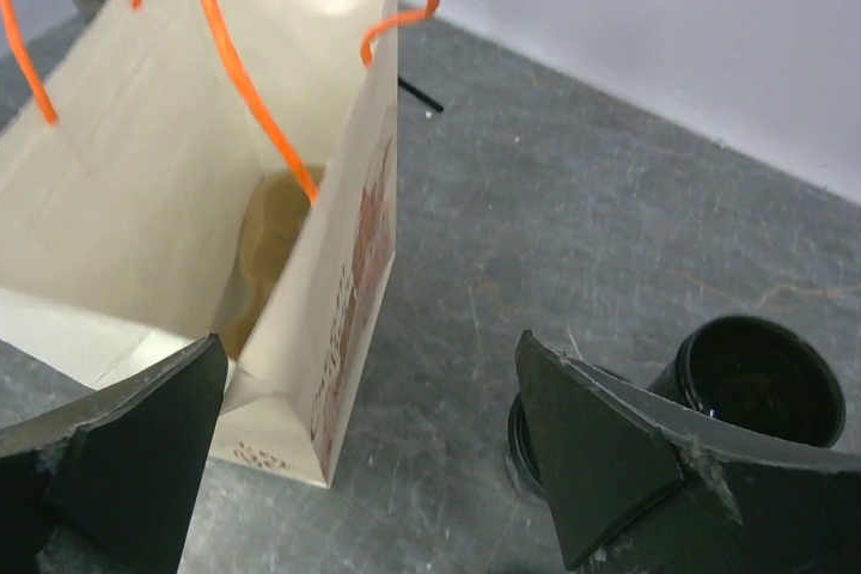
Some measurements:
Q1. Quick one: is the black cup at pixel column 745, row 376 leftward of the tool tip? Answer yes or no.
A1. No.

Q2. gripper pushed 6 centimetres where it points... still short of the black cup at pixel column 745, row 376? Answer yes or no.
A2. Yes.

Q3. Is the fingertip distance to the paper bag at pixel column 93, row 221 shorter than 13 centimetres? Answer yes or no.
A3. No.

